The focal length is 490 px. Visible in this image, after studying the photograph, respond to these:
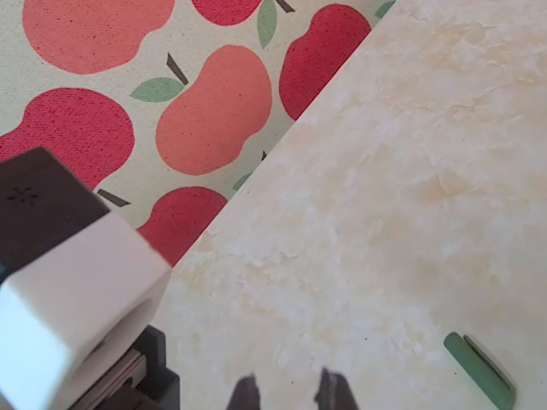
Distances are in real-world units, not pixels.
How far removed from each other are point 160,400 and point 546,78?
0.423 m

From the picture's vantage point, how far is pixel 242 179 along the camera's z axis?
73.1 cm

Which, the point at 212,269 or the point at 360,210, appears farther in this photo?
the point at 212,269

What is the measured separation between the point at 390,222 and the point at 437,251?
59mm

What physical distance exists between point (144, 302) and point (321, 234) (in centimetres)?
41.1

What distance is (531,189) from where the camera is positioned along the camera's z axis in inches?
15.48

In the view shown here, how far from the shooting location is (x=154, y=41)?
1.959 ft

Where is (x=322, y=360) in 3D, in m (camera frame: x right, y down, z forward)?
(0.044, 0.121, 0.443)

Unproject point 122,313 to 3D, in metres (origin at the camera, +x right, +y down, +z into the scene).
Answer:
(-0.031, 0.020, 0.105)

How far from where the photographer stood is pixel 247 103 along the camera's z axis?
68.9 centimetres

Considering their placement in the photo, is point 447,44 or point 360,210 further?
point 447,44

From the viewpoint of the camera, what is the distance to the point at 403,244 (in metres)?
0.449

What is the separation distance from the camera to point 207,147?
68.5 centimetres

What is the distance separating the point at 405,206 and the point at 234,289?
8.31 inches

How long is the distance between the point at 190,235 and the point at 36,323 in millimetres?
632

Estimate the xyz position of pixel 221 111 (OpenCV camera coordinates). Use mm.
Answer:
(-71, -127, 674)

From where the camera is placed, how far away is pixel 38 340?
9.9 cm

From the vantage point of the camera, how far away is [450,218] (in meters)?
0.430

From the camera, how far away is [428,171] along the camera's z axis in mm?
471

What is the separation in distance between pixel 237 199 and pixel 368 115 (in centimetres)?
20.0

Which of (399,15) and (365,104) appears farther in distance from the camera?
(399,15)

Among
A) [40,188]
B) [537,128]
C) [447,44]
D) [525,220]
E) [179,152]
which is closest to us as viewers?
[40,188]

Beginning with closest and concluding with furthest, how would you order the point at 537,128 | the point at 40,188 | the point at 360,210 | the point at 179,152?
the point at 40,188 → the point at 537,128 → the point at 360,210 → the point at 179,152
